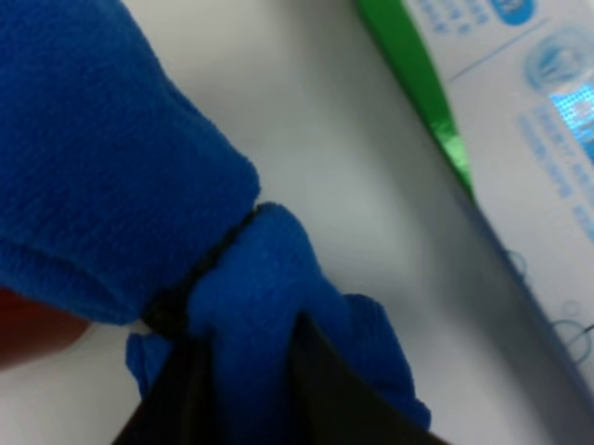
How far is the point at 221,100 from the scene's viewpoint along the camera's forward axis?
205 millimetres

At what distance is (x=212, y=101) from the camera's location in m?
0.206

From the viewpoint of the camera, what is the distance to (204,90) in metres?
0.207
